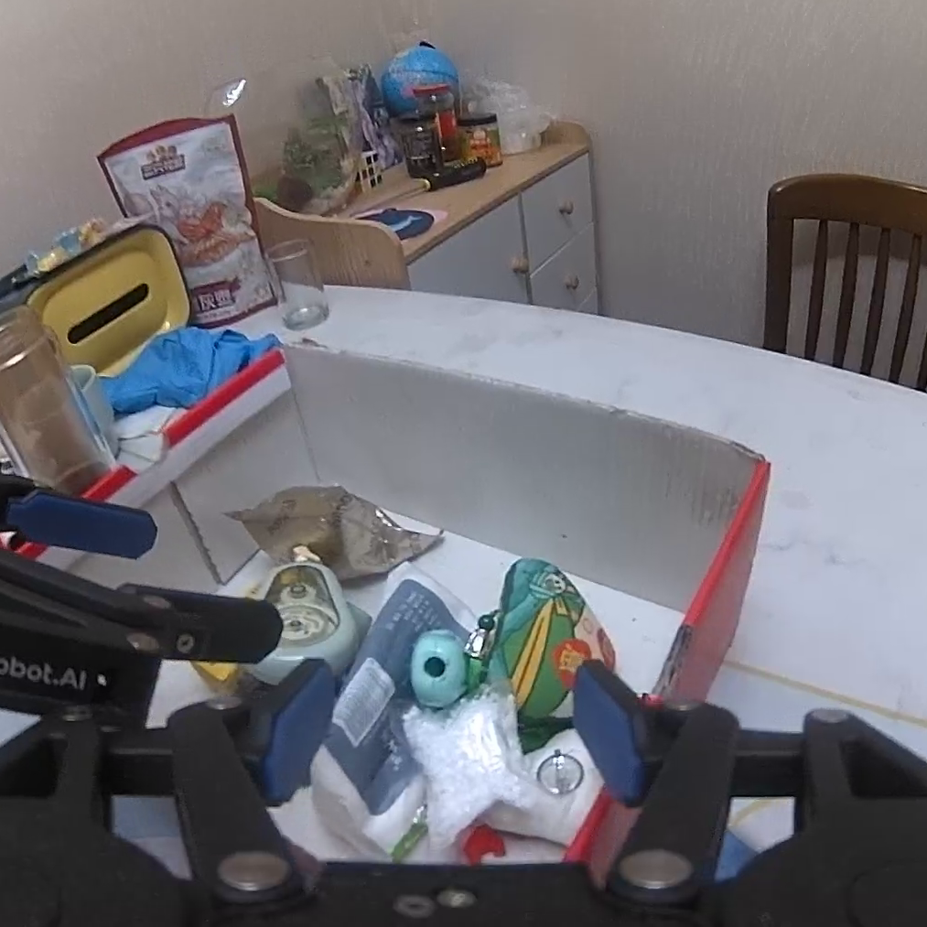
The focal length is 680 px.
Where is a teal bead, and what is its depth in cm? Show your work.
Location: (437, 669)
Edges: (436, 709), (441, 629)
Apparent size = sqrt((441 - 436)**2 + (709 - 629)**2) = 80 px
Physical size ~ 3.1 cm
Distance = focal length * physical size / apparent size = 680 * 3.1 / 80 = 26.4 cm
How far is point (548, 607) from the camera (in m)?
0.285
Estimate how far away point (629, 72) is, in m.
0.933
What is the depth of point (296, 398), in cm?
40.5
